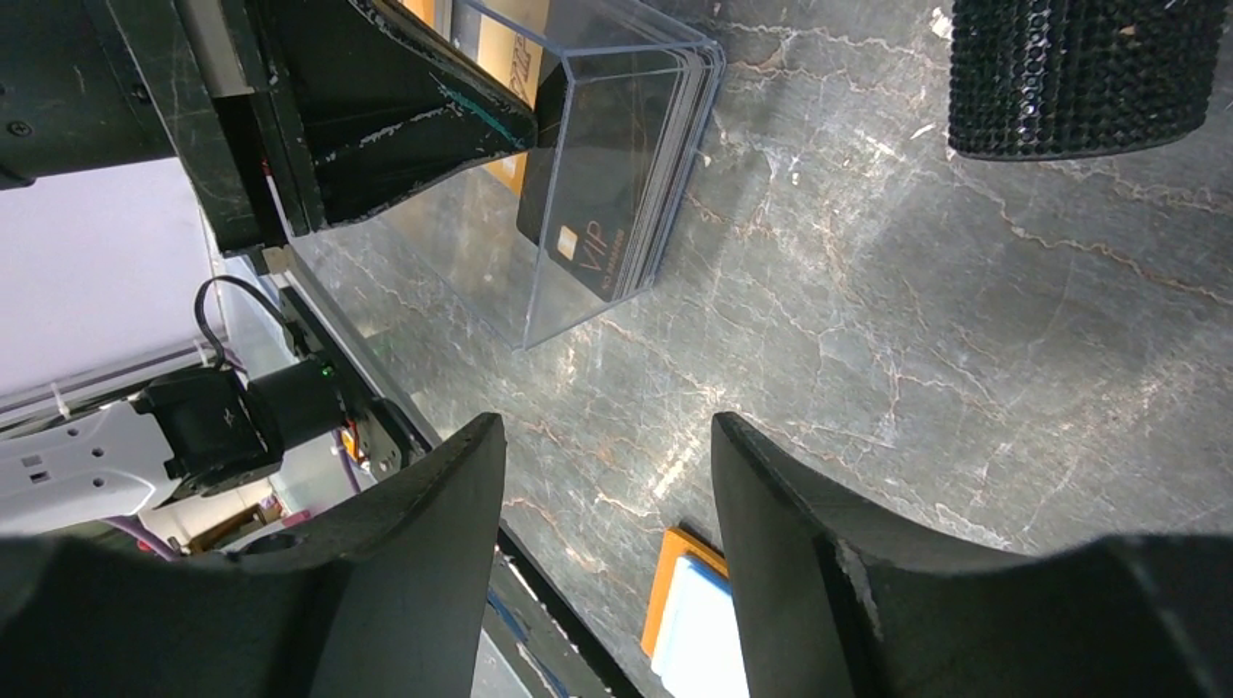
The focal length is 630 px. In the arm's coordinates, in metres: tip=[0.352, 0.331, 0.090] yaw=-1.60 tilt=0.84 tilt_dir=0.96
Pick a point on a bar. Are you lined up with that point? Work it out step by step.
Bar: at (1083, 66)
Where the gripper would land if it went straight down: (781, 323)
Gap right in the picture ≈ 0.067 m
Gap up in the picture ≈ 0.078 m
Picture right, in the arm's axes = (cos(yaw), sin(yaw)) = (cos(-1.60), sin(-1.60)) = (-0.029, -1.000)
Picture up, in the arm's axes = (-sin(yaw), cos(yaw)) = (1.000, -0.029)
Move = gap right × picture right + gap up × picture up = 0.067 × (-0.029, -1.000) + 0.078 × (1.000, -0.029) = (0.076, -0.069) m
Goal = tip + move = (0.352, 0.331) + (0.076, -0.069) = (0.428, 0.262) m
Distance to move = √(0.076² + (-0.069)²) = 0.103 m
Lined up (within 0.02 m)? 0.103 ≥ 0.02, so no
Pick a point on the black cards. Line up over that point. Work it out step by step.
Black cards: at (618, 160)
Where the gripper would land if it went straight down: (781, 323)
Gap right in the picture ≈ -0.044 m
Gap up in the picture ≈ 0.049 m
Picture right, in the arm's axes = (cos(yaw), sin(yaw)) = (cos(-1.60), sin(-1.60)) = (-0.029, -1.000)
Picture up, in the arm's axes = (-sin(yaw), cos(yaw)) = (1.000, -0.029)
Move = gap right × picture right + gap up × picture up = -0.044 × (-0.029, -1.000) + 0.049 × (1.000, -0.029) = (0.050, 0.043) m
Goal = tip + move = (0.352, 0.331) + (0.050, 0.043) = (0.402, 0.374) m
Distance to move = √(0.050² + 0.043²) = 0.066 m
Lined up before moving (within 0.02 m)? 0.066 ≥ 0.02, so no
